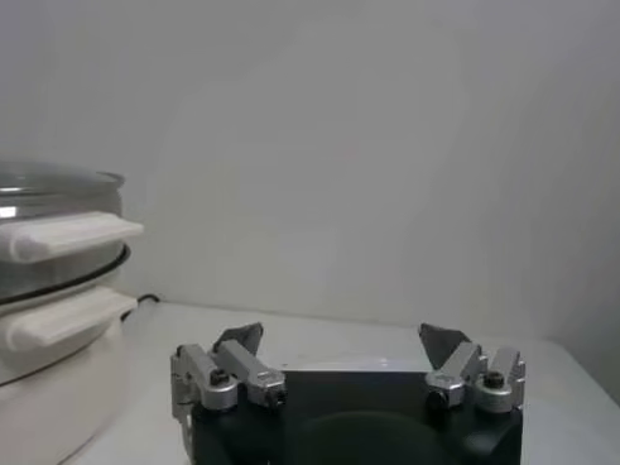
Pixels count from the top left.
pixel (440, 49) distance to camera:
54.5 cm.
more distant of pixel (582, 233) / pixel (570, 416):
Pixel (582, 233).
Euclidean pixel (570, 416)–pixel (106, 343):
46.6 cm.
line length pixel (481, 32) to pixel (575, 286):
37.4 cm.
